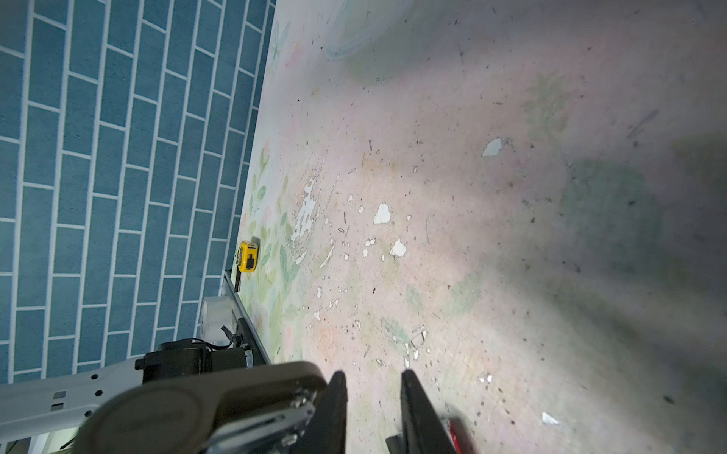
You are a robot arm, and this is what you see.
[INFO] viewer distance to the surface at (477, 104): 167mm
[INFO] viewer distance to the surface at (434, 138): 191mm
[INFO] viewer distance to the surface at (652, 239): 103mm
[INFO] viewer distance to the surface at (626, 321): 106mm
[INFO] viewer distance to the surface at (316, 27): 373mm
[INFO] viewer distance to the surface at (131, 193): 519mm
